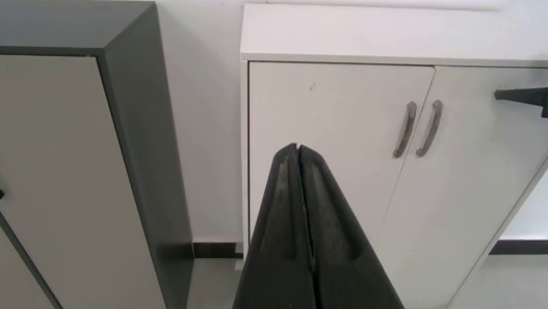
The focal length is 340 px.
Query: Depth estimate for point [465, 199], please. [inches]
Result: 25
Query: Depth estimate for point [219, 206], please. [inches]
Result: 38
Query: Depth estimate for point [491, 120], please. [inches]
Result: 21
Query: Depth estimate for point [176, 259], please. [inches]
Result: 33
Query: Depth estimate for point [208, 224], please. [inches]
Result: 40
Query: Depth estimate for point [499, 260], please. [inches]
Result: 44
